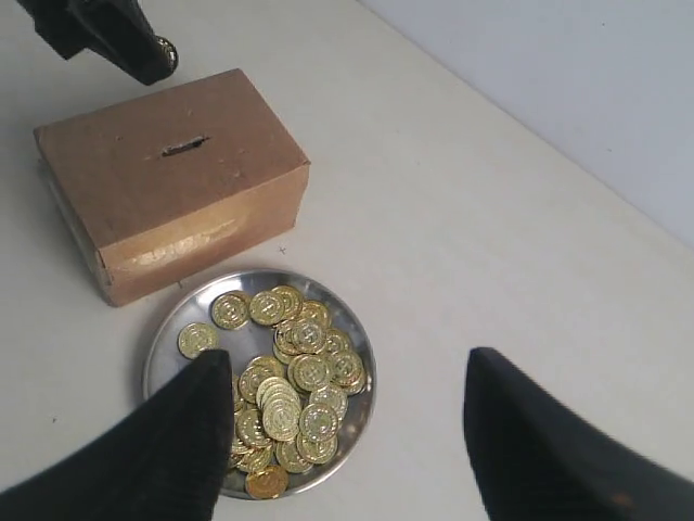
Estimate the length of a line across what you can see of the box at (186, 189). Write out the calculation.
Actual span ≈ 16.5 cm
Edges: (144, 97), (219, 261)
Span in the image = √((219 − 144)² + (261 − 97)²) = 180 px
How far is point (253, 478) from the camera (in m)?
0.426
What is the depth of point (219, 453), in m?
0.106
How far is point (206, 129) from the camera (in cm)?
48.2
